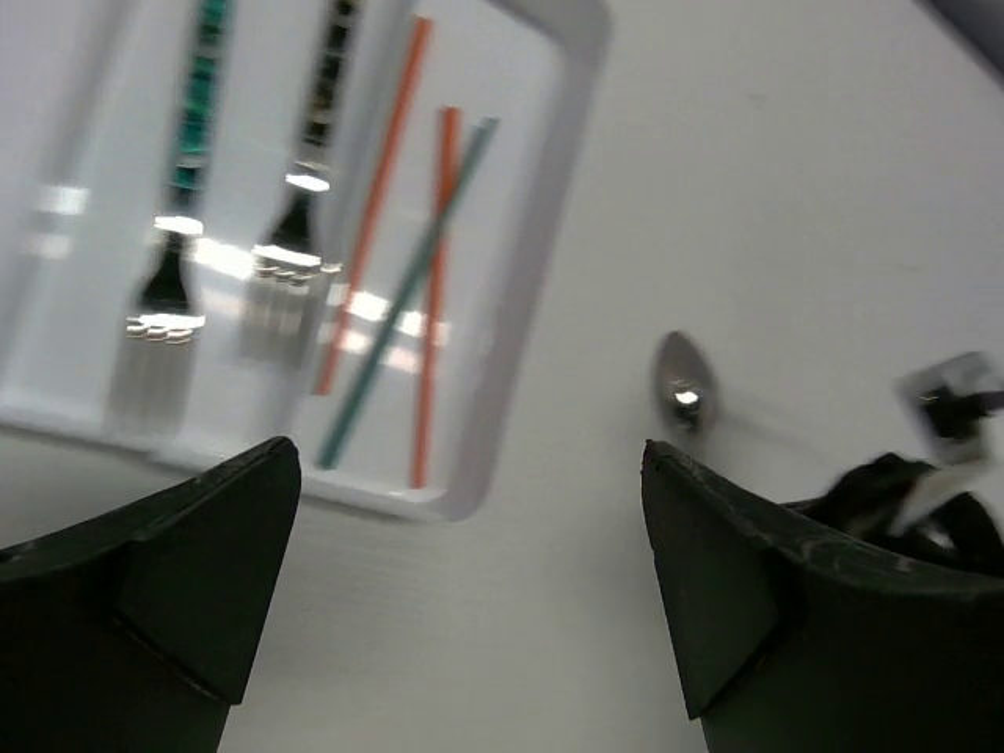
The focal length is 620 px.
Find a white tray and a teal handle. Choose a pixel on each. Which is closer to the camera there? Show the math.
White tray: at (518, 61), depth ≈ 32.7 cm
Teal handle: at (336, 440), depth ≈ 28.3 cm
Compare the depths: 28.3 < 32.7
Answer: teal handle
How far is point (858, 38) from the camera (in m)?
0.471
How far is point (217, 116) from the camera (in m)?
0.258
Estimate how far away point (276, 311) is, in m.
0.270
